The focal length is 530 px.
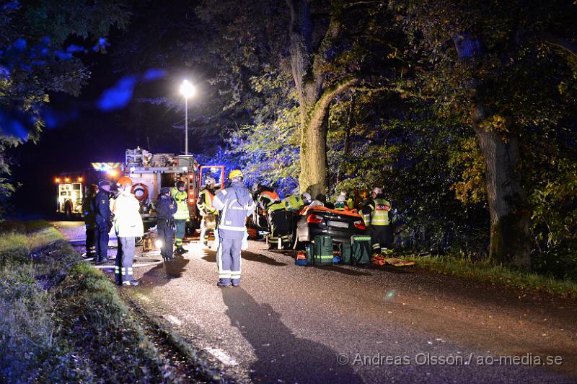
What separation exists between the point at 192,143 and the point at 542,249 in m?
29.7

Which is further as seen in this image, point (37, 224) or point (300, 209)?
point (37, 224)

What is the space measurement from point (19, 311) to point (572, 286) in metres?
8.21

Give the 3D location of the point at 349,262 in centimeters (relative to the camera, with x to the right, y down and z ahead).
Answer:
(131, 151, 1145)

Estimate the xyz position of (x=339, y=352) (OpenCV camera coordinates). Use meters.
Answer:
(0.51, 1.61, 5.33)

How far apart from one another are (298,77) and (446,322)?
12.6 m

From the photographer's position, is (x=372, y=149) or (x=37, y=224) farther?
(x=37, y=224)

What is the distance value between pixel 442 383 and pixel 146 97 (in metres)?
38.5

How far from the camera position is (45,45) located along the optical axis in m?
19.1

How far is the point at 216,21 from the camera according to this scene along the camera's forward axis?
22266mm

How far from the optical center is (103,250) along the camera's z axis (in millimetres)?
12133

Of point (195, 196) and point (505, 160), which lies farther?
point (195, 196)

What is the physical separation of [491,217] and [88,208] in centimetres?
936

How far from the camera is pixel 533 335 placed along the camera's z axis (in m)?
6.00

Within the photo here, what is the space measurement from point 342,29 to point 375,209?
638 centimetres

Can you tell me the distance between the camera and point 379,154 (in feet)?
54.4

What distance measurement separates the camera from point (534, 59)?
37.0 ft

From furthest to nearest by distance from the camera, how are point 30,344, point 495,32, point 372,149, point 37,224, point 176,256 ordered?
point 37,224 → point 372,149 → point 176,256 → point 495,32 → point 30,344

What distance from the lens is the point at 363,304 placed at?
7.52 m

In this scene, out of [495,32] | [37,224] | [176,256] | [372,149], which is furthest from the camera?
[37,224]

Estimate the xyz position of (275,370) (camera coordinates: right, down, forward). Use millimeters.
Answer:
(-122, 1630, 4855)

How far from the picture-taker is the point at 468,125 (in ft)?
43.2

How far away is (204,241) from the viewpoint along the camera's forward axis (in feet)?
48.3
